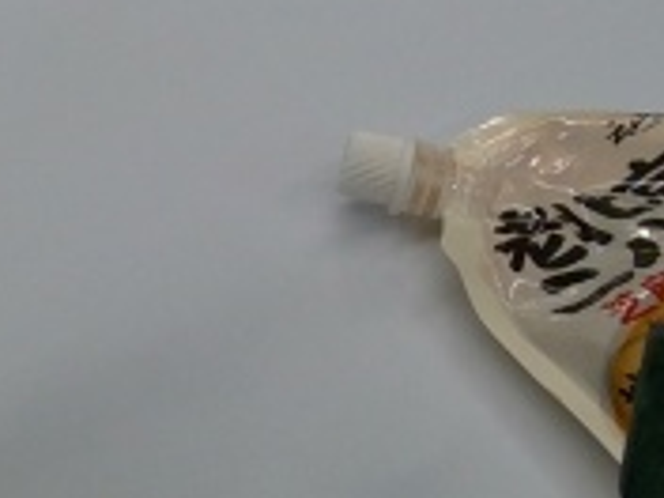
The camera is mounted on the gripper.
Question: The point at (533, 205) vs the point at (152, 92): is the first one nearer the camera? (Y/N)
Answer: Y

Question: I'd like the distance from the camera to the point at (477, 303).
Answer: 19.7 cm

Question: If I'm looking through this camera, how far away is the point at (552, 175)?
Answer: 22.9 cm

Question: Roughly how far is the point at (152, 92) from the point at (647, 292) in the actual scene?
Answer: 16.4 cm

